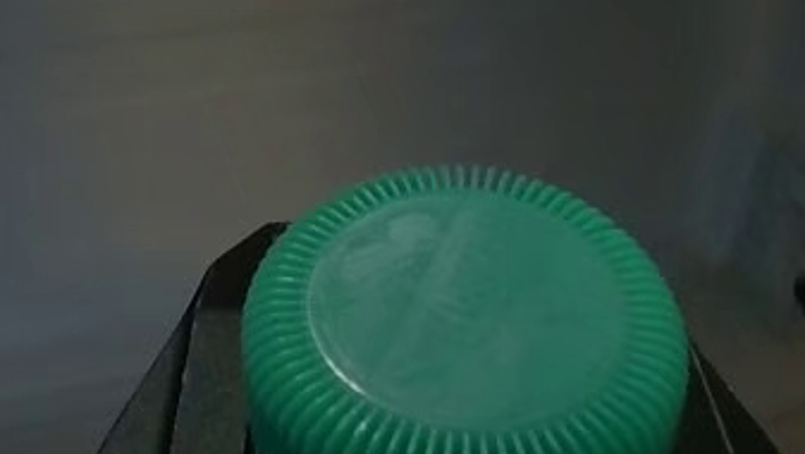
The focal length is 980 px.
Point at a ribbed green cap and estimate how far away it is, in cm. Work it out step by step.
Location: (466, 347)
Opposite edges: (249, 390), (684, 390)
Size in the image = 684 - 249 = 435 px
Real size ≈ 2.9 cm
Depth = focal length * real size / size in the image = 980 * 2.9 / 435 = 6.5 cm
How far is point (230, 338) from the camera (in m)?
0.079
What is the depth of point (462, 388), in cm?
6.3
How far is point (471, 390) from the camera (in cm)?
6.2
